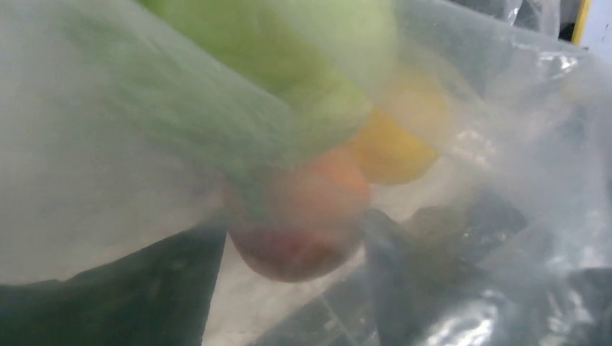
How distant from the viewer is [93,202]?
137 mm

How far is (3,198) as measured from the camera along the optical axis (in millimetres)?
118

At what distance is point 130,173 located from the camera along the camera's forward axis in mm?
141

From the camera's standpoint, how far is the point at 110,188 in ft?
0.456

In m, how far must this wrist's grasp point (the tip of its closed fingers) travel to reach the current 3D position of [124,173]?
0.079

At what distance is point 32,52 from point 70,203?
60 millimetres

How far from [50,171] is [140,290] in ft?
0.289

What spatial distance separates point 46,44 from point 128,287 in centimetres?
9.6

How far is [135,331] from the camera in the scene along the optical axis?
2.69 inches

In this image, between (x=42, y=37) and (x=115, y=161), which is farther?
(x=115, y=161)

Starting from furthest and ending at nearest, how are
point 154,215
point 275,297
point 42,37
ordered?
point 275,297 → point 154,215 → point 42,37

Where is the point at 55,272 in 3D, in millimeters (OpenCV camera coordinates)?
(-114, 43, 140)

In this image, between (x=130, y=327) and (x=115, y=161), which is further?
(x=115, y=161)

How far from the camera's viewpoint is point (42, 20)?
0.105m

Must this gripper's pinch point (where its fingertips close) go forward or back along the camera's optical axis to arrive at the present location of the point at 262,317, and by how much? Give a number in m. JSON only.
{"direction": "forward", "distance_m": 0.090}

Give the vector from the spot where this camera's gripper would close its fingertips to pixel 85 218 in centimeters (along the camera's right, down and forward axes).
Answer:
(-9.2, 0.0, -1.1)

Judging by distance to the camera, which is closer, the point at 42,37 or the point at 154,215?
the point at 42,37

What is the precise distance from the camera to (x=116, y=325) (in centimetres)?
6.2

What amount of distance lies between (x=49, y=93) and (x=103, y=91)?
0.056ft

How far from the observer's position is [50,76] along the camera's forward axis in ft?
0.367

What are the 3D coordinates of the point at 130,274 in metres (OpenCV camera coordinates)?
(-0.043, 0.023, 0.074)

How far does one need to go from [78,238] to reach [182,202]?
0.047m

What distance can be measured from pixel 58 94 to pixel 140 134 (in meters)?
0.031

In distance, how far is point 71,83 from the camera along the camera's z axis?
11.6 cm

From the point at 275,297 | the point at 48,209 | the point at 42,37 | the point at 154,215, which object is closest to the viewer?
the point at 42,37

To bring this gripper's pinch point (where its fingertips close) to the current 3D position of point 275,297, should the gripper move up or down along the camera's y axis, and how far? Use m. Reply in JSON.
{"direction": "down", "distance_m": 0.074}

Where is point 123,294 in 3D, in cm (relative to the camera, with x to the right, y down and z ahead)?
(-3.9, 2.5, 6.5)
